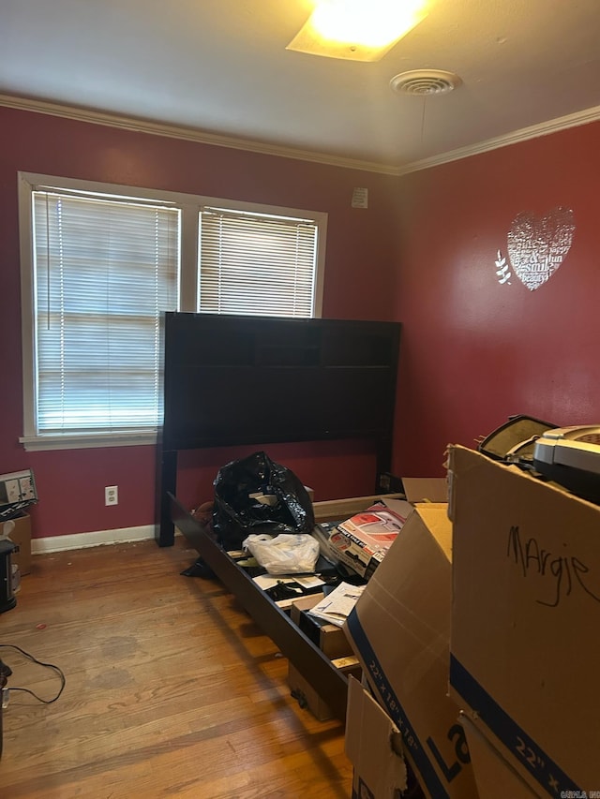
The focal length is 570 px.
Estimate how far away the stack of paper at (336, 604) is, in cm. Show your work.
Edges: (307, 613), (364, 585)
Real span: about 24.5 cm
Span in pixels = sqrt((364 - 307)^2 + (613 - 585)^2) = 64 px
Depth = focal length * real span / span in pixels = 570 * 24.5 / 64 = 218.2 cm
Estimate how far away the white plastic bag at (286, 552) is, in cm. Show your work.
Edges: (243, 547), (320, 547)
Real span: about 36.5 cm
Span in pixels = 320 - 243 = 77 px
Depth = focal length * real span / span in pixels = 570 * 36.5 / 77 = 270.2 cm
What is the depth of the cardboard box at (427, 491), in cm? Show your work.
Edges: (403, 490), (447, 490)
Real span: about 22.8 cm
Span in pixels = 447 - 403 = 44 px
Depth = focal length * real span / span in pixels = 570 * 22.8 / 44 = 295.4 cm
